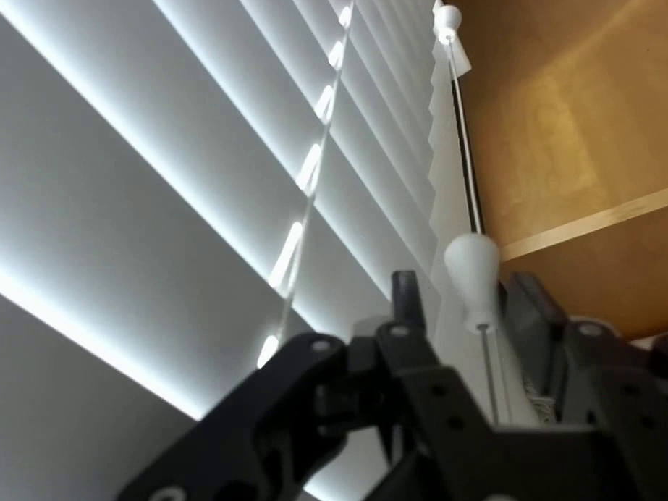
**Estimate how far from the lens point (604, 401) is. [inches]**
3.6 in.

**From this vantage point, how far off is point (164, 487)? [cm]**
8.2 cm.

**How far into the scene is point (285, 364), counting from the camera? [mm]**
113 mm.

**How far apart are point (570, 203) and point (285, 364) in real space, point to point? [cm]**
53.8 cm.

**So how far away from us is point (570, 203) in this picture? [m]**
0.571 m.

